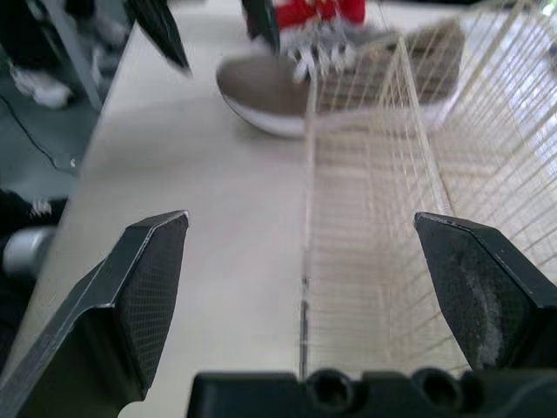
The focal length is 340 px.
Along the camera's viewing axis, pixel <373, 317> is 24.8 centimetres out.
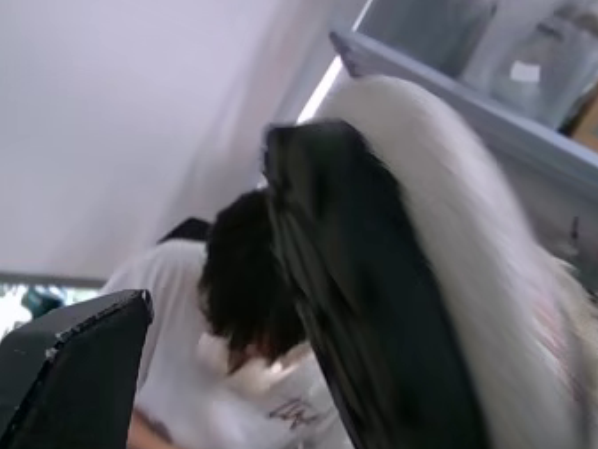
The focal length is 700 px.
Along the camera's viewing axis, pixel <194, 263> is 101.0 centimetres out.
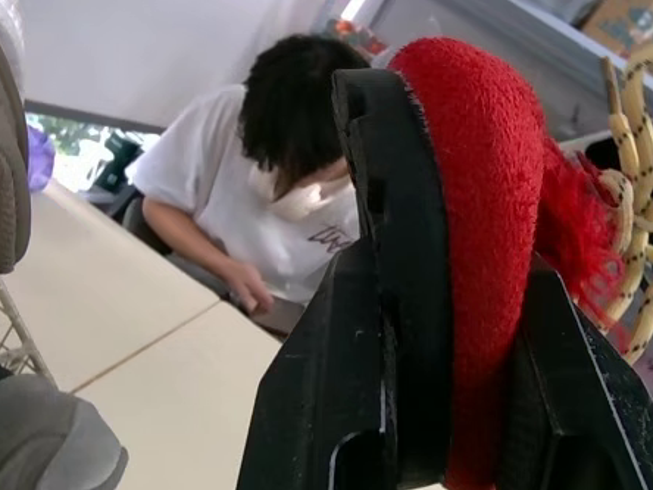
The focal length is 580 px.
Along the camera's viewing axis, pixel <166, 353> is 57.9 centimetres out.
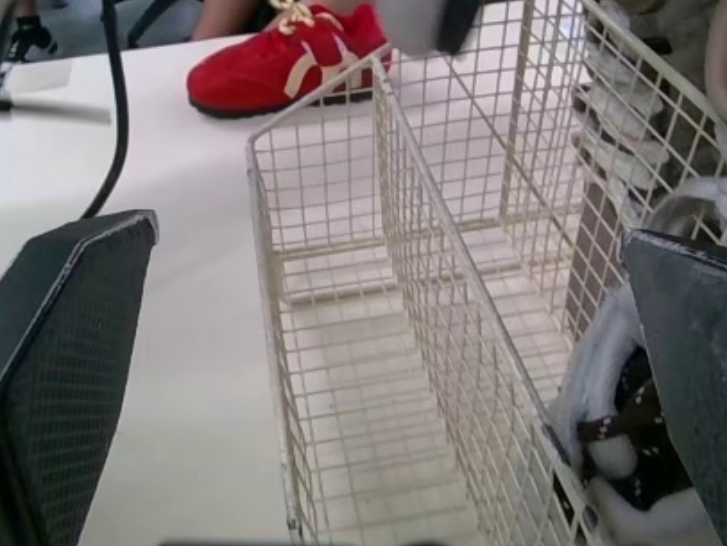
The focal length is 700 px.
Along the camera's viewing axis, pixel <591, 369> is 16.7 centimetres out.
